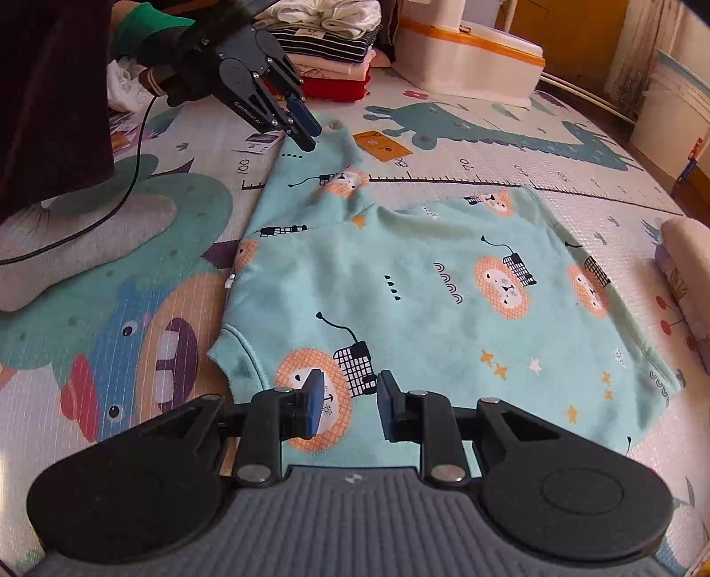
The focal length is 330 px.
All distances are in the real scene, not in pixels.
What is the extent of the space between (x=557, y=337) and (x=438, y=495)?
264 mm

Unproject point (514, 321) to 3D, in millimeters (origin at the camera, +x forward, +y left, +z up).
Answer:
(258, -141, -19)

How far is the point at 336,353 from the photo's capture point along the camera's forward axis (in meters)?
0.230

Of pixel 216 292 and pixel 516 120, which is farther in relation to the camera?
pixel 516 120

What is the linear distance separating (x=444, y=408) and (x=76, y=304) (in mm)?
336

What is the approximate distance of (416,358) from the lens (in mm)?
231

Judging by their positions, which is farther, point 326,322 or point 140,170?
point 140,170

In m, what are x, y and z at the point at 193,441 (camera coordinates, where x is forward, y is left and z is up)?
(0.063, 0.035, -0.032)

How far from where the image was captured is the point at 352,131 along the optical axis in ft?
1.495

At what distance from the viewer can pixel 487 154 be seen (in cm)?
45.8

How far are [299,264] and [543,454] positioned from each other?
239 mm

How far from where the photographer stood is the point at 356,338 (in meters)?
0.238

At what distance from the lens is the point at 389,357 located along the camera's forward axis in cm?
23.0

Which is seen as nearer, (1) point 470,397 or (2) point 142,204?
(1) point 470,397

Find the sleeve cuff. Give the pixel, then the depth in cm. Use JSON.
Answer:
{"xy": [337, 132], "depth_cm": 42.4}

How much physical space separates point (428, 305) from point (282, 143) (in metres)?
0.319

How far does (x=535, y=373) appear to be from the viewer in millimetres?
229

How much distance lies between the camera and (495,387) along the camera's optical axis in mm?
220
